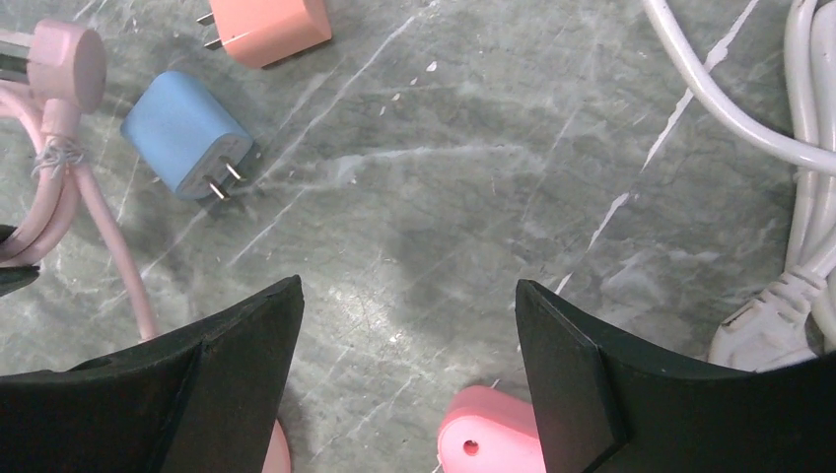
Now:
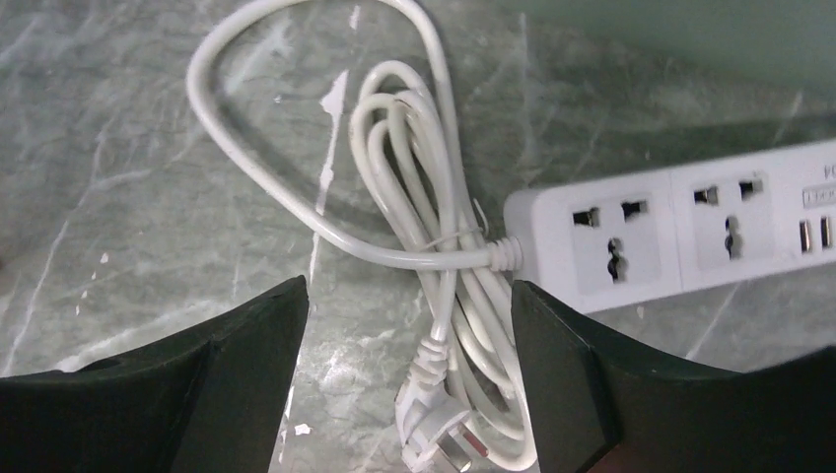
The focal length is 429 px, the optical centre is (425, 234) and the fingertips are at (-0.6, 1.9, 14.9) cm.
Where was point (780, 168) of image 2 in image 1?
out of view
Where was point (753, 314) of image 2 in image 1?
out of view
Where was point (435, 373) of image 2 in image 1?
[805, 311]
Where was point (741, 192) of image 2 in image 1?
out of view
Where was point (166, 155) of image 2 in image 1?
out of view
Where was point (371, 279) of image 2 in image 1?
[717, 187]
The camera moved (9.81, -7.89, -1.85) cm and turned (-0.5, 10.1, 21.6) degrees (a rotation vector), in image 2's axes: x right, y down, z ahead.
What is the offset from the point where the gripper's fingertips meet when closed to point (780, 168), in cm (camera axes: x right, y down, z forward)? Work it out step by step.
Match in image 1: out of view, so can't triangulate
Depth ≈ 16.6 cm
Right of the camera ≈ 13.9 cm
Down from the camera ≈ -2.6 cm
Offset = (right, down, depth) - fingertips = (13.9, -2.6, 16.6) - (-0.6, 1.9, 14.9) = (14.5, -4.5, 1.7) cm
Between the fingers? no
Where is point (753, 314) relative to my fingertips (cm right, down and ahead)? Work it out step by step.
Match in image 1: out of view, so can't triangulate
Depth ≈ 20.9 cm
Right of the camera ≈ 16.2 cm
Down from the camera ≈ 4.0 cm
Offset = (right, down, depth) - fingertips = (16.2, 4.0, 20.9) - (-0.6, 1.9, 14.9) = (16.8, 2.1, 6.0) cm
Between the fingers? no
